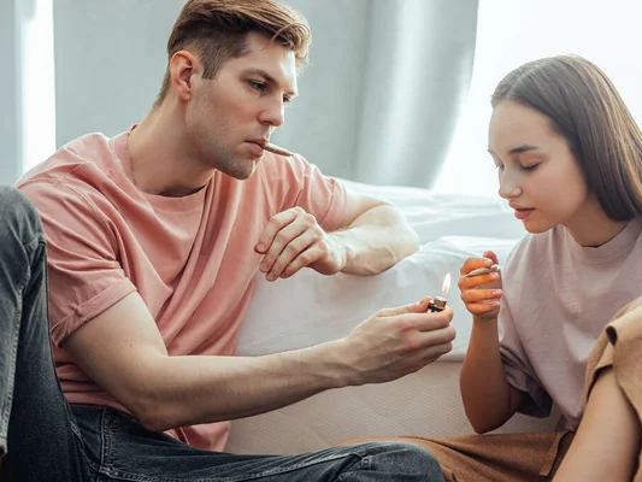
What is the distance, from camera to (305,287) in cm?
170

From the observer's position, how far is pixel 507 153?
1441 mm

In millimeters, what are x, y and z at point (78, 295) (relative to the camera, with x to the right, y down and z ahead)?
(-332, 75, 1317)

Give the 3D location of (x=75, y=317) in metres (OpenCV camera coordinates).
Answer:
(-0.34, 0.10, 1.31)

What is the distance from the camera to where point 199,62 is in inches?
62.5

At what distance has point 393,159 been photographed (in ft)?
10.6

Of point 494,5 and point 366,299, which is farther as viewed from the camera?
point 494,5

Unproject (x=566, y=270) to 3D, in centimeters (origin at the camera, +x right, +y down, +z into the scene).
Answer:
(40, 5, 156)

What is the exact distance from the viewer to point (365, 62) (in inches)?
128

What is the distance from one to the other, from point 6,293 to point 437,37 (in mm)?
2282

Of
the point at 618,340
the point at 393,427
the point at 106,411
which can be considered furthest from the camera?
the point at 393,427

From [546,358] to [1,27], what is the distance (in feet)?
7.07

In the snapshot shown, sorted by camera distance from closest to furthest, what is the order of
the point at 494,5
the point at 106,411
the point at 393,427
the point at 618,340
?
the point at 618,340 → the point at 106,411 → the point at 393,427 → the point at 494,5

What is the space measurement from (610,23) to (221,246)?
6.25 ft

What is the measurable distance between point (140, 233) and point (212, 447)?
36 cm

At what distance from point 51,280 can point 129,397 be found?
0.20 meters

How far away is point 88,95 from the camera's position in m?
3.25

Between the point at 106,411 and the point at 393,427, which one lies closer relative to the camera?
the point at 106,411

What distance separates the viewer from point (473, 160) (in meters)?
3.24

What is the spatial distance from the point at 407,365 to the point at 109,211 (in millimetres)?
505

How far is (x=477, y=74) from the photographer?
10.4 feet

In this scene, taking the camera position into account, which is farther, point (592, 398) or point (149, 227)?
point (149, 227)

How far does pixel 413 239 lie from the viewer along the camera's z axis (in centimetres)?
178
